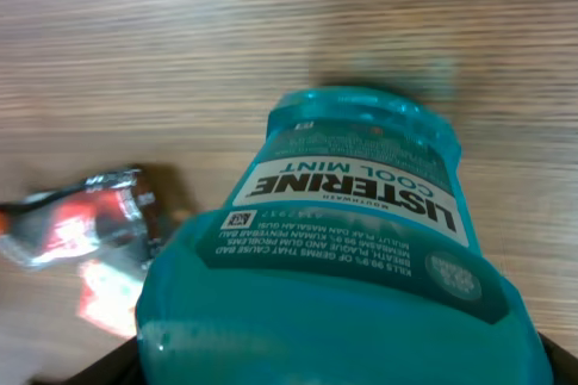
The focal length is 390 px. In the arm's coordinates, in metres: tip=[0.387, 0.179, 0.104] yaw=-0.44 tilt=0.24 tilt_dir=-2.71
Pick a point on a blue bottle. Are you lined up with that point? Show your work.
Blue bottle: at (327, 295)
Going straight down, the gripper lands at: (382, 121)
Offset right in the image ≈ 0.000 m
Offset up in the image ≈ 0.033 m, after correcting for the viewing angle (in raw pixels, the point is below the landing spot)
Image right, in the arm's axes = (cos(yaw), sin(yaw)) = (cos(-0.44), sin(-0.44)) = (0.905, -0.426)
Image up, in the arm's axes = (-sin(yaw), cos(yaw)) = (0.426, 0.905)
Move = offset right · image right + offset up · image up = 0.000 · (0.905, -0.426) + 0.033 · (0.426, 0.905) = (0.014, 0.030) m
Goal = tip + move = (0.387, 0.179) + (0.014, 0.030) = (0.401, 0.209) m
Length of the move = √(0.014² + 0.030²) = 0.033 m
Lined up (within 0.02 m)? 0.033 ≥ 0.02, so no
